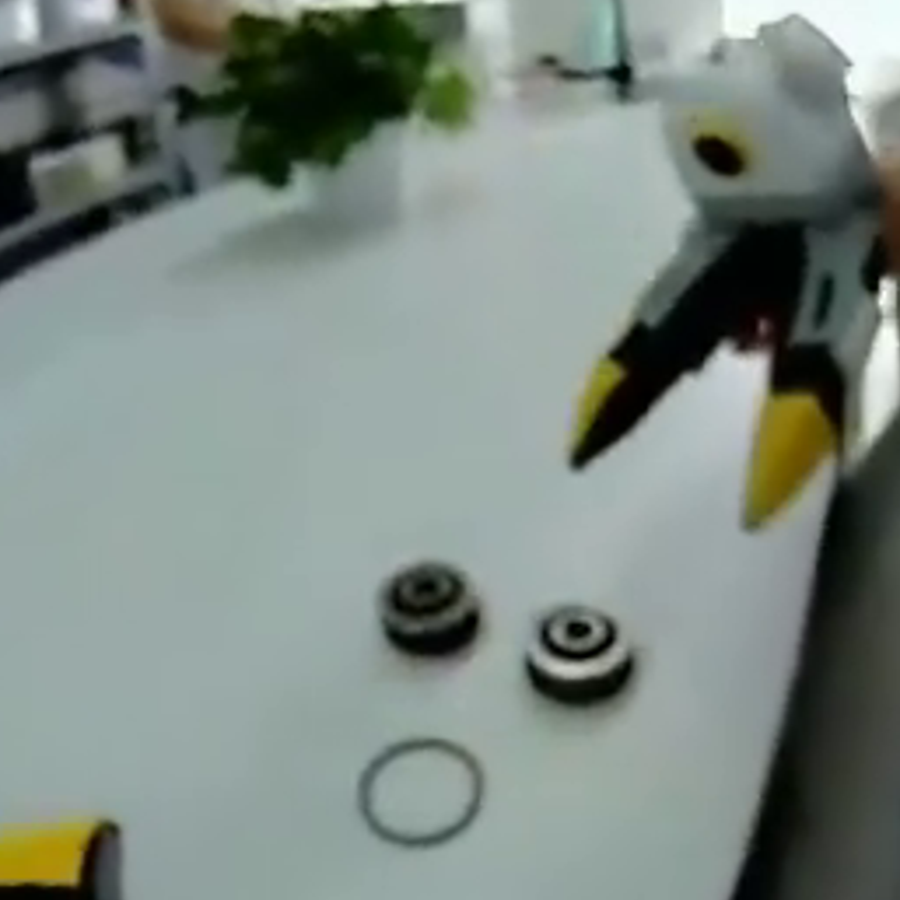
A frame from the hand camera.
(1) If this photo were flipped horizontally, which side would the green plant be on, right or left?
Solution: Right.
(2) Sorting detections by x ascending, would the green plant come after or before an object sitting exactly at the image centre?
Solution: Before.
